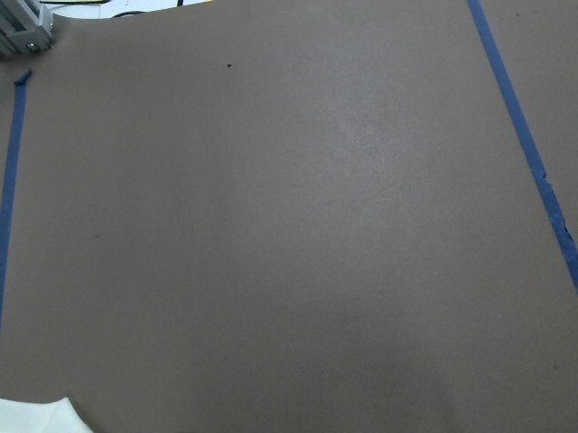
(1) I'm checking: pixel column 508, row 232 further than 40 centimeters from the camera? Yes or no?
Solution: no
(2) I'm checking: pixel column 340, row 312 further than 16 centimeters from the camera? Yes or no?
Solution: yes
(3) I'm checking: pixel column 330, row 96 further than 80 centimeters from the camera? Yes or no?
Solution: no
(4) I'm checking: pixel column 51, row 40 further than 20 centimeters from the camera? Yes or no?
Solution: yes
(5) I'm checking: pixel column 536, row 104 further than 80 centimeters from the camera? Yes or no?
Solution: no
(6) I'm checking: pixel column 16, row 181 further than 16 centimeters from the camera? Yes or no?
Solution: yes
(7) Give me the range from the camera to pixel column 3, row 82. Reply in plain English.
Solution: Pixel column 3, row 82 sits about 37 centimeters away.
